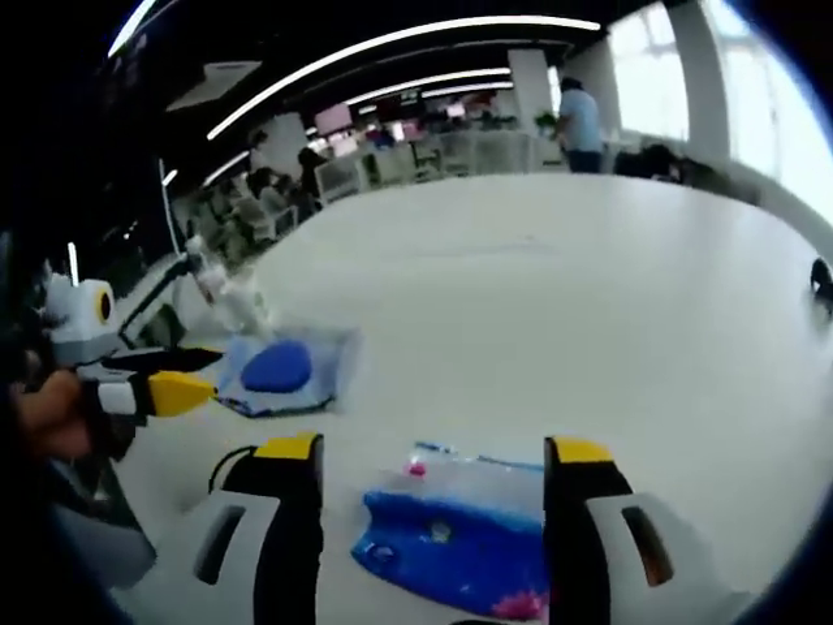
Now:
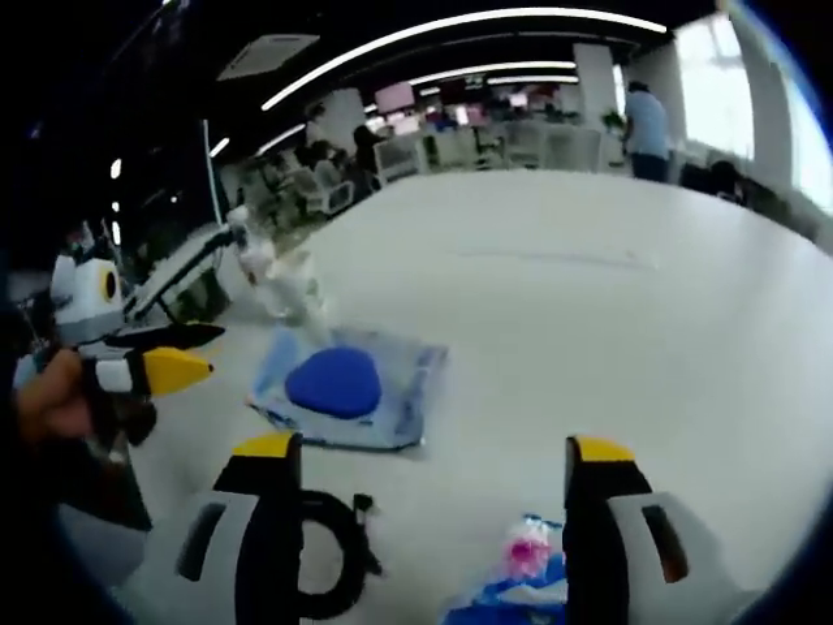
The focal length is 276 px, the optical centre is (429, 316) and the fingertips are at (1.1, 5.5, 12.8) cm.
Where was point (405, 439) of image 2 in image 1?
[326, 397]
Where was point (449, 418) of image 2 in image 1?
[367, 383]
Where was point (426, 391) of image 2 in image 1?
[342, 362]
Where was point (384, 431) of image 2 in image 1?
[312, 396]
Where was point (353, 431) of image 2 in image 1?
[289, 401]
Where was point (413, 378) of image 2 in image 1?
[333, 354]
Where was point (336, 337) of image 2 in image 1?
[278, 336]
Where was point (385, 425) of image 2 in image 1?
[313, 392]
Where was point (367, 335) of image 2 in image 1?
[302, 330]
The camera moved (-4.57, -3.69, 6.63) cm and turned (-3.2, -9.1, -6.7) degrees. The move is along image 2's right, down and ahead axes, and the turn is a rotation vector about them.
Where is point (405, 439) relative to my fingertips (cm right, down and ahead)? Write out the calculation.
Match in image 1: (326, 397)
Lens distortion: small
Corrected for the turn = (326, 397) rotated by (3.2, 9.1, 6.7) degrees = (367, 368)
Shift in y = 368 − 439 = -71 px
Pixels from centre = 368 − 316 = 52 px
Depth = (focal length × move down − pixels from centre × move ahead) ÷ shift = (276 × (-3.69) − 52 × 6.63) ÷ (-71) = (-1018.44 − 344.76) ÷ (-71) = -1363.2 ÷ (-71) = 19.2 cm
Right of the camera ≈ -1.8 cm
Down from the camera ≈ 9.2 cm
From the fingertips = (right, down, depth) − fingertips = (-1.8, 9.2, 19.2) − (1.1, 5.5, 12.8) = (-2.9, 3.7, 6.4) cm
If I closed now, would that point be between the fingertips? no
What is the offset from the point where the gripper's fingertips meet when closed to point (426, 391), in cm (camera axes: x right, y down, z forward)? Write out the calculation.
Match in image 1: (342, 362)
Lens distortion: small
Corrected for the turn = (342, 362) rotated by (3.2, 9.1, 6.7) degrees = (385, 337)
Shift in y = 337 − 391 = -54 px
Pixels from centre = 337 − 316 = 21 px
Depth = (focal length × move down − pixels from centre × move ahead) ÷ shift = (276 × (-3.69) − 21 × 6.63) ÷ (-54) = (-1018.44 − 139.23) ÷ (-54) = -1157.67 ÷ (-54) = 21.4 cm
Right of the camera = (x − centre x) × depth ÷ focal length = (426 − 429) × 21.4 ÷ 276 = -0.2 cm
Down from the camera = (y − centre y) × depth ÷ focal length = (391 − 316) × 21.4 ÷ 276 = 5.8 cm
From the fingertips = (right, down, depth) − fingertips = (-0.2, 5.8, 21.4) − (1.1, 5.5, 12.8) = (-1.3, 0.3, 8.6) cm
If I closed now, would that point be between the fingertips? no
